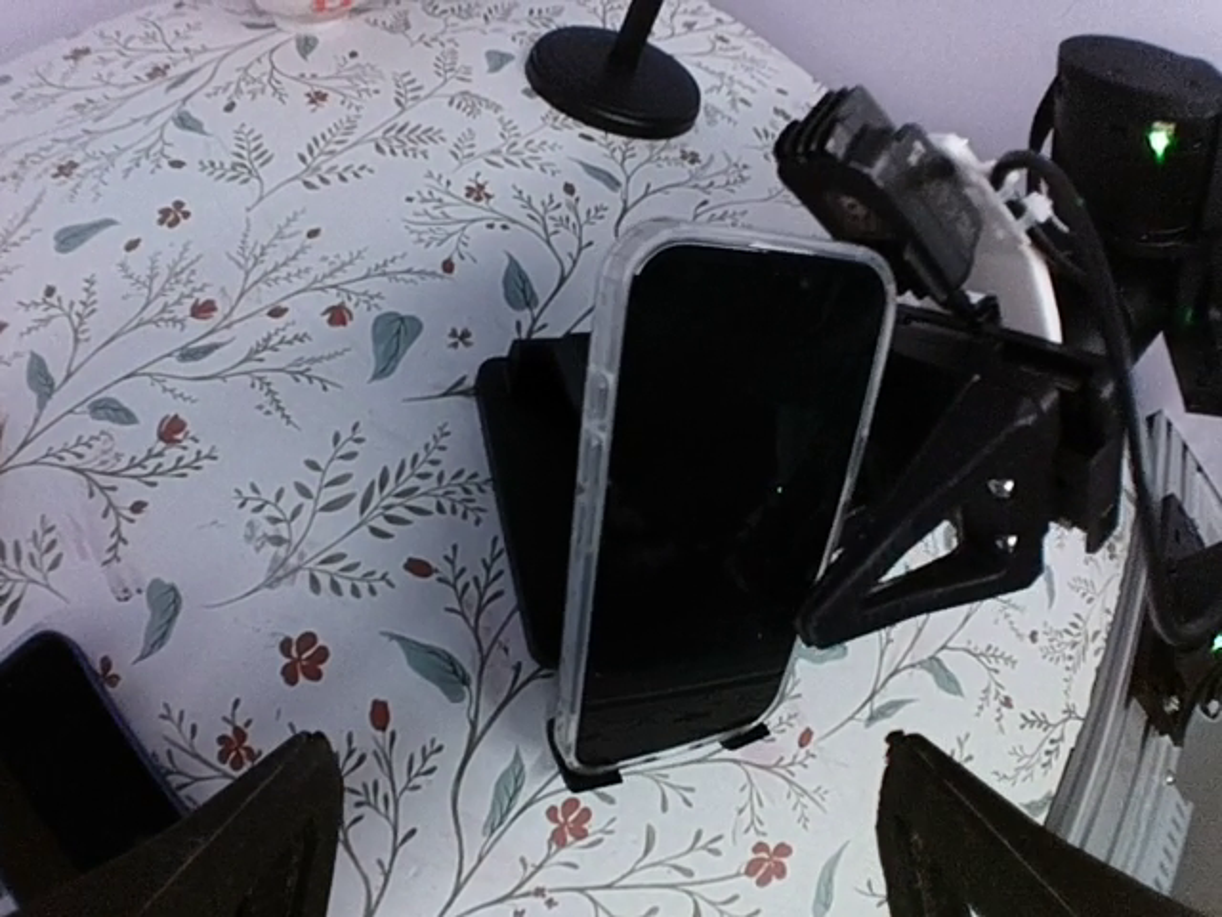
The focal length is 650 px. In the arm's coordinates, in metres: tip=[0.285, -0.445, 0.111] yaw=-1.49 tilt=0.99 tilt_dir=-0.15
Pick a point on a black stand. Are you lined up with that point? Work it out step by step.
Black stand: pixel (531, 469)
Going straight down, the gripper lands at: (496, 778)
Offset right in the picture ~ 0.004 m
Offset up in the picture ~ 0.100 m
Picture right, in the arm's axes = (cos(yaw), sin(yaw)) = (cos(-1.49), sin(-1.49)) = (0.081, -0.997)
Picture up, in the arm's axes = (-sin(yaw), cos(yaw)) = (0.997, 0.081)
Move = offset right * picture right + offset up * picture up = 0.004 * (0.081, -0.997) + 0.100 * (0.997, 0.081) = (0.100, 0.004) m
New position = tip + move = (0.285, -0.445) + (0.100, 0.004) = (0.385, -0.441) m
Distance to move = sqrt(0.100**2 + 0.004**2) = 0.100 m
Lined up (within 0.02 m)? 0.100 >= 0.02, so no
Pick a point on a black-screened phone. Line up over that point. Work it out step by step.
Black-screened phone: pixel (736, 497)
Going straight down, the gripper lands at: (496, 778)
Offset right in the picture ~ 0.035 m
Offset up in the picture ~ 0.060 m
Picture right, in the arm's axes = (cos(yaw), sin(yaw)) = (cos(-1.49), sin(-1.49)) = (0.081, -0.997)
Picture up, in the arm's axes = (-sin(yaw), cos(yaw)) = (0.997, 0.081)
Move = offset right * picture right + offset up * picture up = 0.035 * (0.081, -0.997) + 0.060 * (0.997, 0.081) = (0.063, -0.030) m
New position = tip + move = (0.285, -0.445) + (0.063, -0.030) = (0.348, -0.475) m
Distance to move = sqrt(0.063**2 + (-0.030)**2) = 0.070 m
Lined up to begin with (within 0.02 m)? 0.070 >= 0.02, so no
